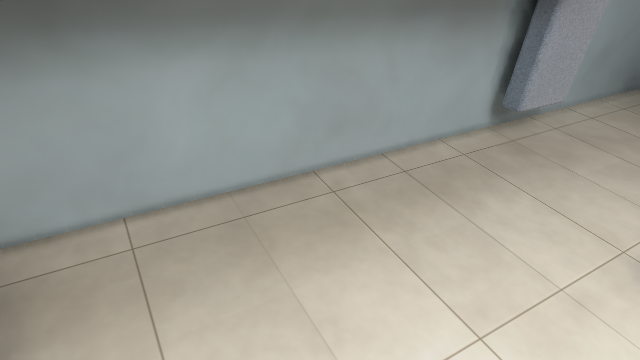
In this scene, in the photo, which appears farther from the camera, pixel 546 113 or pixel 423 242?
pixel 546 113

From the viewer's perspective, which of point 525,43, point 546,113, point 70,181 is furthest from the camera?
point 546,113

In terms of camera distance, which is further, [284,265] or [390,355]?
[284,265]

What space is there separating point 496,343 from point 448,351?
125 millimetres

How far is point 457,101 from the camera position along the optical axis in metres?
1.74

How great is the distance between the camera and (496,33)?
1.64 m

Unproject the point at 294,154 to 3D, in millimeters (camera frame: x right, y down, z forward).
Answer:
(-91, -91, 1425)

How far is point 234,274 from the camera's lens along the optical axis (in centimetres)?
105.7

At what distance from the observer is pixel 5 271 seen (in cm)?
101.1

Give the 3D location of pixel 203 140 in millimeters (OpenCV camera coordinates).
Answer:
(-355, -120, 1214)

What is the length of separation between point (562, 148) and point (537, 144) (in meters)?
0.11

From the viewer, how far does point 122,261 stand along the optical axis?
1.07m

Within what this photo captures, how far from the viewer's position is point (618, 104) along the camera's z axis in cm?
236.5

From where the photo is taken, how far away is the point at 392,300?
1022 millimetres

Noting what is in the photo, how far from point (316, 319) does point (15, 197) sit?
83.1 cm

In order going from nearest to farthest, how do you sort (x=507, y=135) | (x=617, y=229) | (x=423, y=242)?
(x=423, y=242) → (x=617, y=229) → (x=507, y=135)

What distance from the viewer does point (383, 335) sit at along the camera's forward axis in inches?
36.77

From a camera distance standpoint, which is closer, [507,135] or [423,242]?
[423,242]

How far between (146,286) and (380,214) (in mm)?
726

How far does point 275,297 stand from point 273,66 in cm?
67.1

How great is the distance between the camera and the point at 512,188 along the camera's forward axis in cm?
150.8

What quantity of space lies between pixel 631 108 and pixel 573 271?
5.675ft

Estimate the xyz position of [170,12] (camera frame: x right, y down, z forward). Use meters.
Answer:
(-0.371, -0.415, 0.988)
